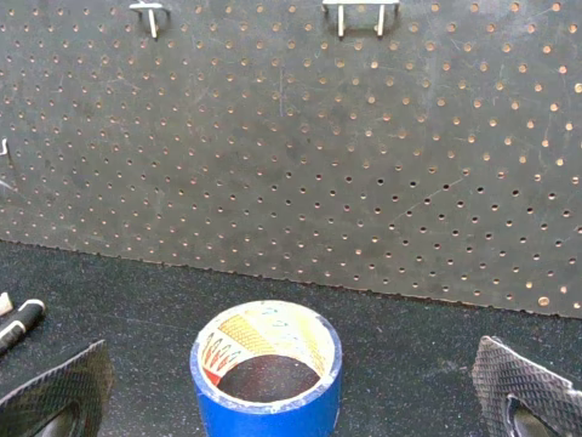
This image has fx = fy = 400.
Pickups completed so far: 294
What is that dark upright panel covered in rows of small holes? It looks like a pegboard.
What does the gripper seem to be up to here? It seems to be lining up with the blue ring-shaped roll between its fingers, perhaps to pick it up.
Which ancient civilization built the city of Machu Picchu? Machu Picchu was built by the Inca.
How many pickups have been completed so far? So far, 294 pickups have been completed.
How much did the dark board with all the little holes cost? The photo doesn't show what the board cost, so I can't tell.
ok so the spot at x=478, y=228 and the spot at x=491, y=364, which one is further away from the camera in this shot The spot at x=478, y=228
